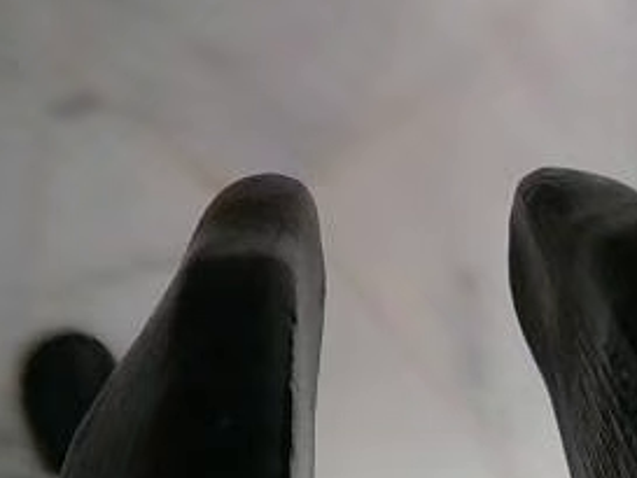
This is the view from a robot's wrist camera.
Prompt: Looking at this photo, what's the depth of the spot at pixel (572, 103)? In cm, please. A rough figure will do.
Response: 69

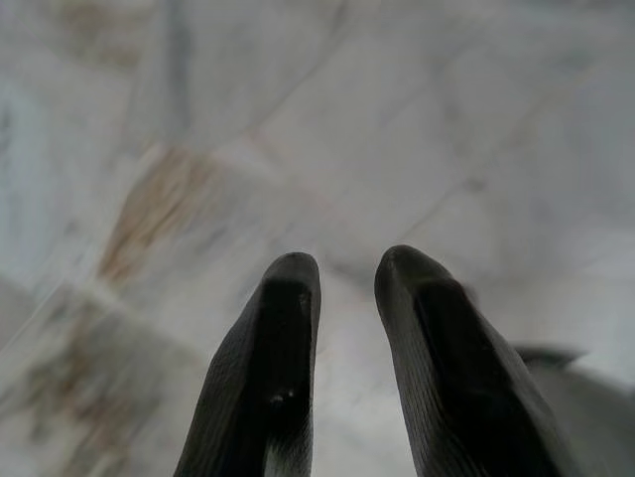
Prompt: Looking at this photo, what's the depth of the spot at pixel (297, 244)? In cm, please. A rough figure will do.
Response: 71

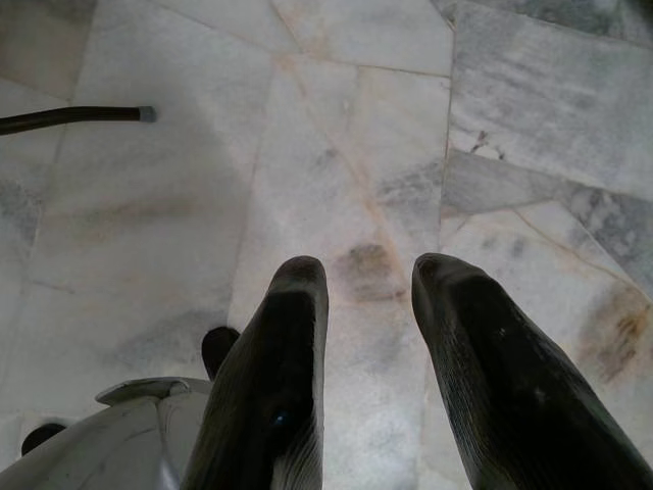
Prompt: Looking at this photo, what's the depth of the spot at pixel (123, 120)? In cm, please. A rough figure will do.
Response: 71

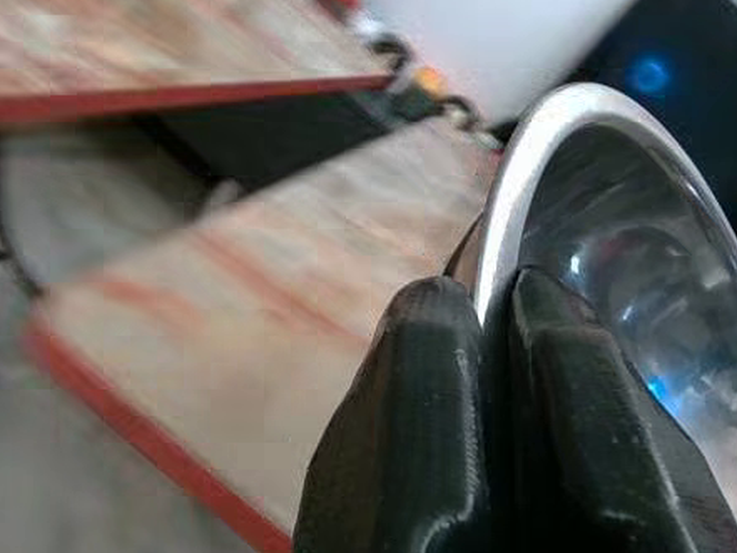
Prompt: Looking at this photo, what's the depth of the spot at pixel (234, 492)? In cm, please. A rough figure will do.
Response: 24

